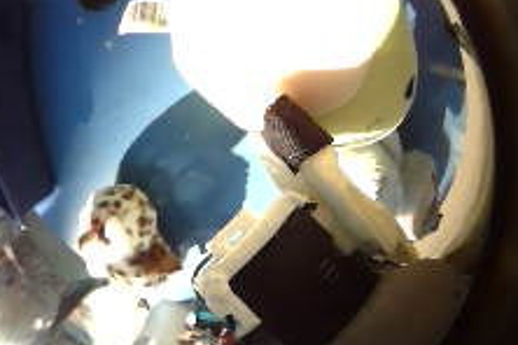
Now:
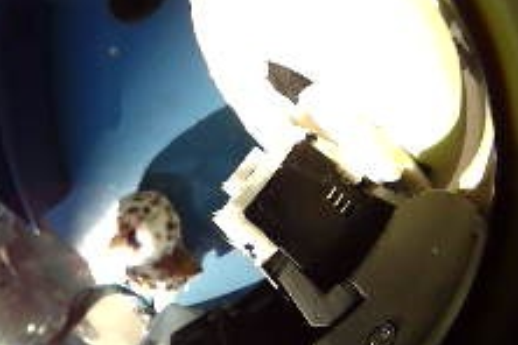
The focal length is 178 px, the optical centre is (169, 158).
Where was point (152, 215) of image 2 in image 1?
[123, 210]
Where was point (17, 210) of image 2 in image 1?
[7, 210]
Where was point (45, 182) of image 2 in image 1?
[29, 179]
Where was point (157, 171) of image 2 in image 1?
[132, 162]
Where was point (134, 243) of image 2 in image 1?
[104, 239]
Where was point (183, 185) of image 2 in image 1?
[158, 176]
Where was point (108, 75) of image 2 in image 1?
[80, 68]
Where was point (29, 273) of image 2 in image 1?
[34, 270]
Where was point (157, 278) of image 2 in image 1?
[133, 275]
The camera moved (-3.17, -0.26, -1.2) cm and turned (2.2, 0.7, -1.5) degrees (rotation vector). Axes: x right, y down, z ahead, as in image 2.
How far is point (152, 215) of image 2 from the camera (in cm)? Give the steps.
Same point in image 1: (123, 210)
Lens distortion: small
Without the rotation = (123, 210) rotated by (-2.2, -0.7, 1.5) degrees = (119, 216)
Disparity in x = 119 - 152 = -33 px
Pixels from centre = 119 - 169 = -50 px
Depth = (focal length × move right - pixels from centre × move ahead) / disparity = (178 × (-3.17) - (-50) × (-1.2)) / (-33) = (-564.26 - 60) / (-33) = -624.26 / (-33) = 18.9 cm
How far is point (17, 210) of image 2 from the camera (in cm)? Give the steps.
Same point in image 1: (7, 210)
Lens distortion: too large to triangulate
Depth ≈ 25.7 cm
